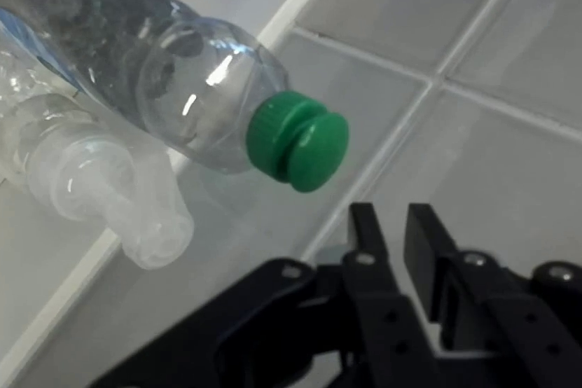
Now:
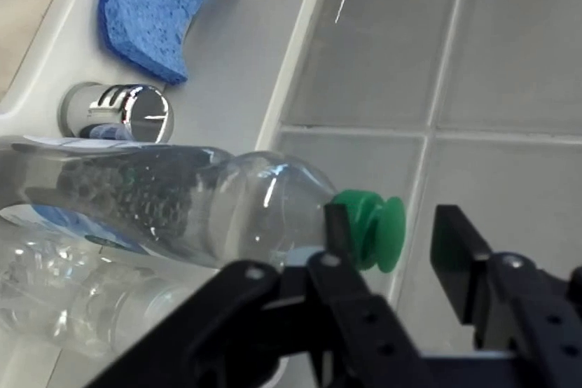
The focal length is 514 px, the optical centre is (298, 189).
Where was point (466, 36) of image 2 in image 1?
out of view
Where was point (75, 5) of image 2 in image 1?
out of view
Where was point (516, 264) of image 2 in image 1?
on the gripper
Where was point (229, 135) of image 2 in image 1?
[238, 18]
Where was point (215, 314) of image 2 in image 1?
on the gripper
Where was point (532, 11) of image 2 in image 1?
out of view
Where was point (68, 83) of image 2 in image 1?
out of view
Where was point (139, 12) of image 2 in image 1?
out of view
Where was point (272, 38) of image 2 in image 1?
out of view
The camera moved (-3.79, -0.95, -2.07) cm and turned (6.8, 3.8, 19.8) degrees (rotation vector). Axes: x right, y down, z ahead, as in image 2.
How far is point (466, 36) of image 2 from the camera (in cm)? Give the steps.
In image 1: out of view, so can't triangulate
Depth ~ 29.6 cm
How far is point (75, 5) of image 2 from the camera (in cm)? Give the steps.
In image 1: out of view, so can't triangulate
Depth ~ 31.6 cm
